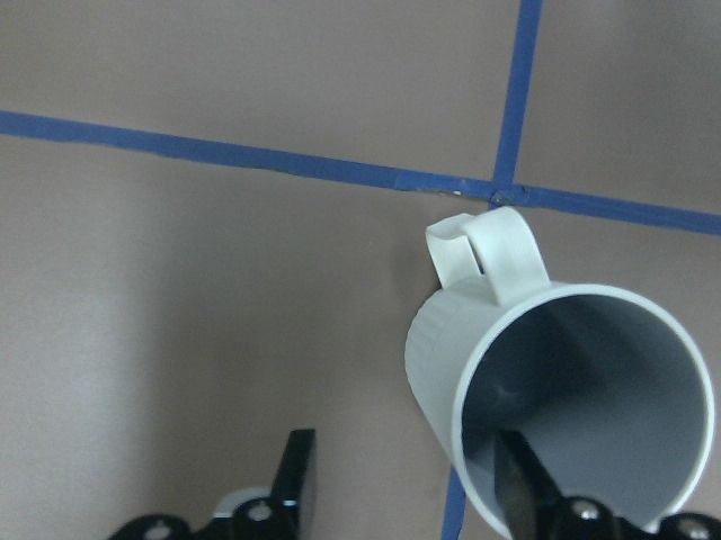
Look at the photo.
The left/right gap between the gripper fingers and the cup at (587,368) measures 7.9 cm right.
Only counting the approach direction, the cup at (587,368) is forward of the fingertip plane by 5.5 cm.
